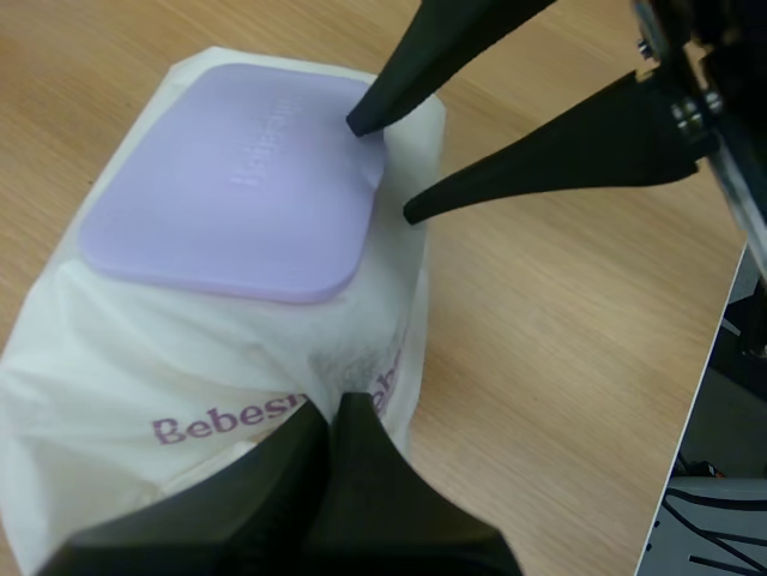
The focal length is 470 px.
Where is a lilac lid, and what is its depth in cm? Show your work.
Location: (234, 180)
Endpoints: (123, 163), (373, 199)
Span in pixels = sqrt((373 - 123)**2 + (199 - 163)**2) = 253 px
Real span ~ 7.1 cm
Distance = focal length * real span / span in pixels = 470 * 7.1 / 253 = 13.2 cm
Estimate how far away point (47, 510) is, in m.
0.112
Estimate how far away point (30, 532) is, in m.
0.112
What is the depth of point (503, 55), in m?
0.303
